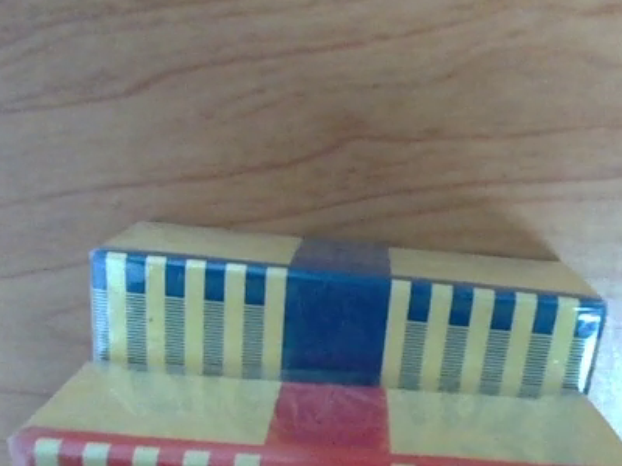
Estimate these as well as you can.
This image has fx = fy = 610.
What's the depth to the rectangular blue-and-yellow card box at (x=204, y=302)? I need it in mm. I'd say 77 millimetres.
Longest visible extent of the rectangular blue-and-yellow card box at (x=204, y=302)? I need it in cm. About 7 centimetres.
